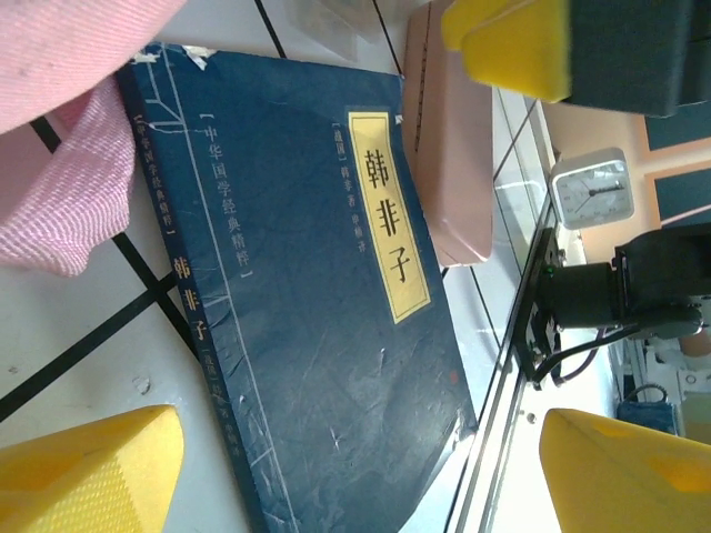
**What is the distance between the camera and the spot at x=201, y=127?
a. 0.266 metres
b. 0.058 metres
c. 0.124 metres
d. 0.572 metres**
c

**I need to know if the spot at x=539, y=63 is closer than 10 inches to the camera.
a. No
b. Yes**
b

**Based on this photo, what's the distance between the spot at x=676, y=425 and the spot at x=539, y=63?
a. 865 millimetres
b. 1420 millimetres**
a

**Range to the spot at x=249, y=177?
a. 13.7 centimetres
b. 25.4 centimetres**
a

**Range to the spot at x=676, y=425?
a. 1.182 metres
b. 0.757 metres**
b

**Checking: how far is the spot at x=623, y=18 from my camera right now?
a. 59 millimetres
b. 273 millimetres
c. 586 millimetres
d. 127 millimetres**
d

